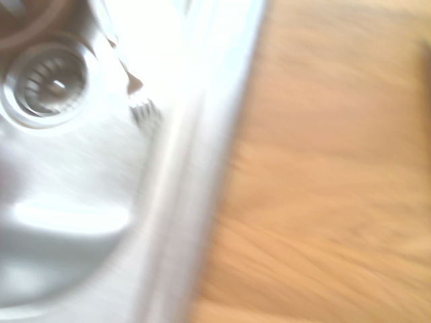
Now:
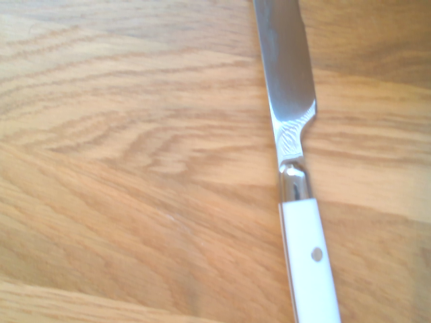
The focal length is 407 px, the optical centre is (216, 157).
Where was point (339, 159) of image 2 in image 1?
out of view
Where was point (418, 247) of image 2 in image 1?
out of view
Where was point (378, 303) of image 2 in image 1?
out of view
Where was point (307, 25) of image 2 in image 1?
out of view
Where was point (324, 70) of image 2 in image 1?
out of view
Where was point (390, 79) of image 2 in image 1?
out of view
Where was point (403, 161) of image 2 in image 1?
out of view
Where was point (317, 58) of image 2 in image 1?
out of view
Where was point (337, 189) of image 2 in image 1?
out of view
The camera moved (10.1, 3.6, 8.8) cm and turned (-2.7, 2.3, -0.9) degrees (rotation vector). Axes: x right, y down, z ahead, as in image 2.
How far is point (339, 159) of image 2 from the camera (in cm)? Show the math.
In image 1: out of view, so can't triangulate
Depth by eye ≈ 16.3 cm
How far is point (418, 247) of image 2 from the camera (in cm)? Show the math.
In image 1: out of view, so can't triangulate
Depth by eye ≈ 16.1 cm
